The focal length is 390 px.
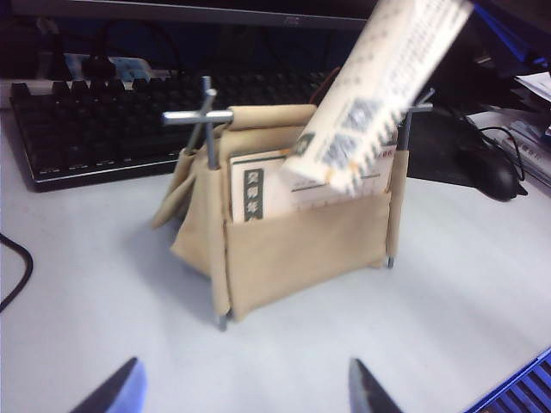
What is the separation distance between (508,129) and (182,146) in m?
0.609

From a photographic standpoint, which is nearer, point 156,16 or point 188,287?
point 188,287

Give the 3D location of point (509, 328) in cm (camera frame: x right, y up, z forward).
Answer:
(21.7, -11.6, 37.7)

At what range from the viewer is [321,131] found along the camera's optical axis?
0.751 ft

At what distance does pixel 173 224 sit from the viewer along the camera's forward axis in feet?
1.204

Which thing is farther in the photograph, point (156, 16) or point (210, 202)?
point (156, 16)

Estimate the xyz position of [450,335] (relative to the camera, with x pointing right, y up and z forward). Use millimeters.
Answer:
(149, -115, 350)

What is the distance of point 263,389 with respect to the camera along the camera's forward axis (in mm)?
270

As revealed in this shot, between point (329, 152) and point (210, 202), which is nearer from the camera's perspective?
point (329, 152)

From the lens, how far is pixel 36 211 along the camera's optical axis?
1.106 feet

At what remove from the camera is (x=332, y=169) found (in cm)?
22.2

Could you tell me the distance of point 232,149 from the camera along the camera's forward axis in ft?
0.815

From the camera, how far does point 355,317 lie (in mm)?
339

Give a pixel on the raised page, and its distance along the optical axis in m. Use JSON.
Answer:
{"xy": [387, 85], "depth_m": 0.214}

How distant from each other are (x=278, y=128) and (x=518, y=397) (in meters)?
1.225

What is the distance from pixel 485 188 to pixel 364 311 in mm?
347

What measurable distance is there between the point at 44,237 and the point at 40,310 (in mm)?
70

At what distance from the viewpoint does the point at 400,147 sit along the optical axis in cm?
33.1
